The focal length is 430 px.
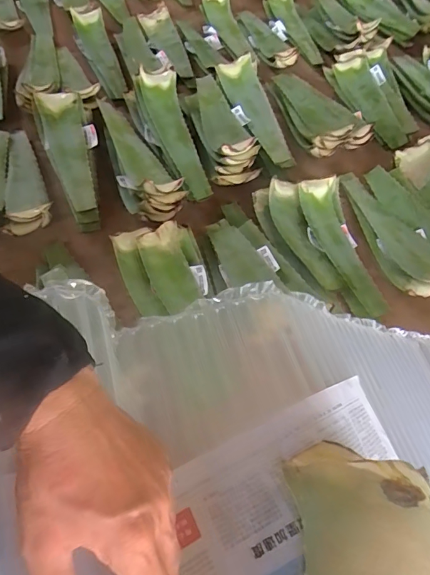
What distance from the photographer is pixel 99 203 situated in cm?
109.7

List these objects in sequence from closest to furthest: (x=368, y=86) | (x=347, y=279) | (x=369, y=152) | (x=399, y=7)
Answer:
1. (x=347, y=279)
2. (x=369, y=152)
3. (x=368, y=86)
4. (x=399, y=7)

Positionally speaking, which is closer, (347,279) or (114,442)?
(114,442)

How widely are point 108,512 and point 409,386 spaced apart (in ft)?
2.095

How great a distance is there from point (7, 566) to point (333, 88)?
5.290 ft

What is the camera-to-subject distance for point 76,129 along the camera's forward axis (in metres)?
1.128

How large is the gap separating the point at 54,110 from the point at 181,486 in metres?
1.086

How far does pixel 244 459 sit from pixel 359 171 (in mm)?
1157

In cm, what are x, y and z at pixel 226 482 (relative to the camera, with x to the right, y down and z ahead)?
(1.0, 16.2, 35.6)

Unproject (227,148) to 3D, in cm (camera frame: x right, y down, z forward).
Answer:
(3.2, -35.3, 109.7)

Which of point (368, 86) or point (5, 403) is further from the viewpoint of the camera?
point (368, 86)

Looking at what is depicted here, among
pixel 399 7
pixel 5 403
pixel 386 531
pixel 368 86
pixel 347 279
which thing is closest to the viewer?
pixel 5 403

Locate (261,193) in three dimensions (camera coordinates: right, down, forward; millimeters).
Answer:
(124, -249, 1138)

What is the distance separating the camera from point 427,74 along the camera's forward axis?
159.8cm

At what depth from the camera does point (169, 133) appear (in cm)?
120.7

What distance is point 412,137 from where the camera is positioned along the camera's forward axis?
4.498 ft

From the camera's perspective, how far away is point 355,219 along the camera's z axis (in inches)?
46.80

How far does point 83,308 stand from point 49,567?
7.70 inches

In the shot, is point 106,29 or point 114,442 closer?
point 114,442

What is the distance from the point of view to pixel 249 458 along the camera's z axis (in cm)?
36.9

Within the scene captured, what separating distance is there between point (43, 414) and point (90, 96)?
4.212 feet

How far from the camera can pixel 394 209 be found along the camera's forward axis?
3.884ft

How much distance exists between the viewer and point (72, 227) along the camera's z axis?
42.11 inches
